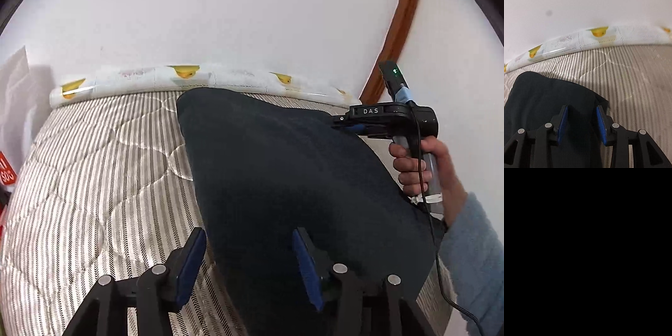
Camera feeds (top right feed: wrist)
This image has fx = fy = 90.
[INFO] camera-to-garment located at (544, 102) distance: 0.15 m
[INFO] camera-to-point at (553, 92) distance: 0.16 m
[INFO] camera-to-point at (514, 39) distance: 0.28 m
